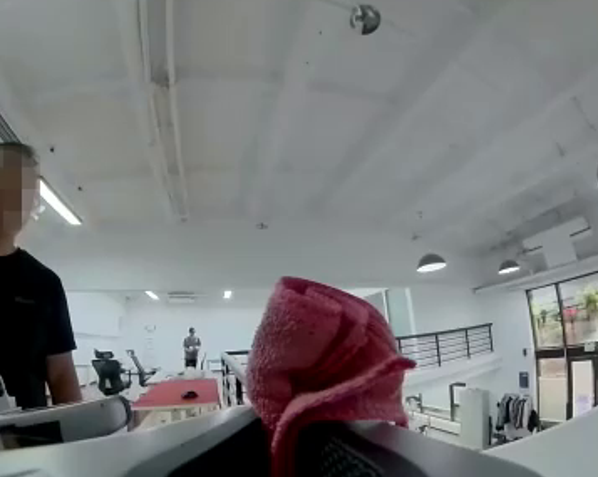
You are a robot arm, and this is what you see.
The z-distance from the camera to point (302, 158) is 332 centimeters.
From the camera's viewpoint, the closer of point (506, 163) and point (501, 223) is point (506, 163).
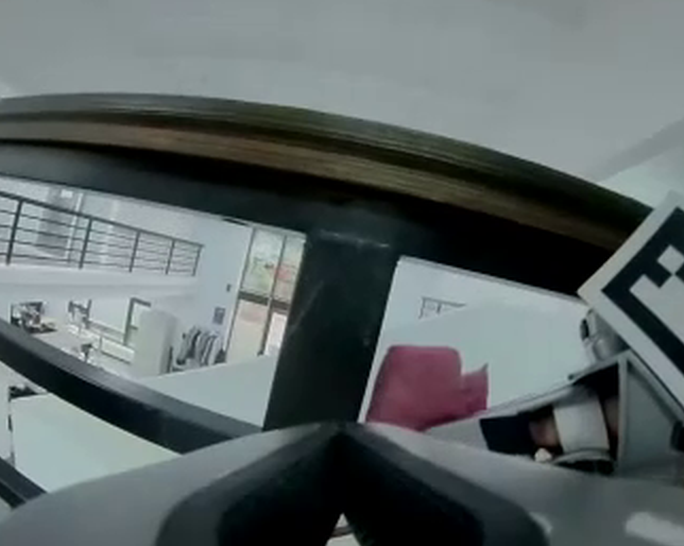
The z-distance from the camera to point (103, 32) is 263 centimeters.
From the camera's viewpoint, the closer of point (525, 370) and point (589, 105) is point (525, 370).
